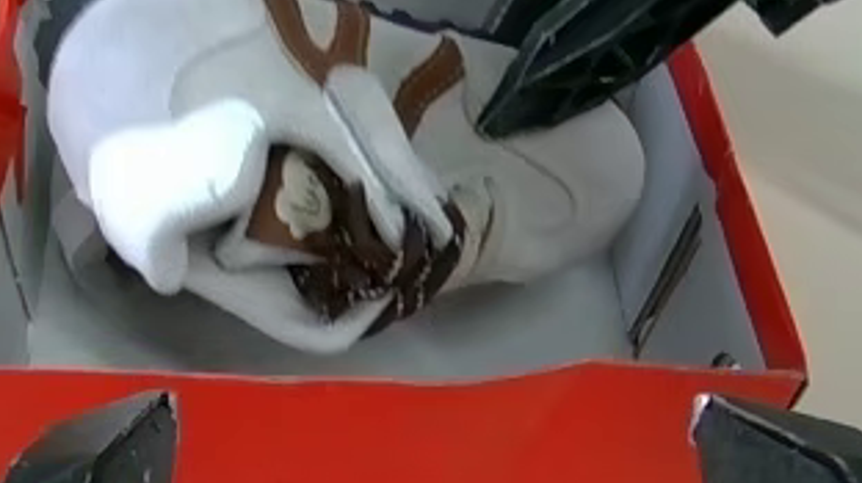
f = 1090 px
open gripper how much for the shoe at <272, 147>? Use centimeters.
roughly 8.1 cm

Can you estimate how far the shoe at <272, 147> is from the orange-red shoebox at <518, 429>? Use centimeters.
roughly 8.2 cm

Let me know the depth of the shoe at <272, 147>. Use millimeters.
roughly 240 mm

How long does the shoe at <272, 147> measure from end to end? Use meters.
roughly 0.150 m

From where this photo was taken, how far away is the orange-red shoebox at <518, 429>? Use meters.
roughly 0.234 m

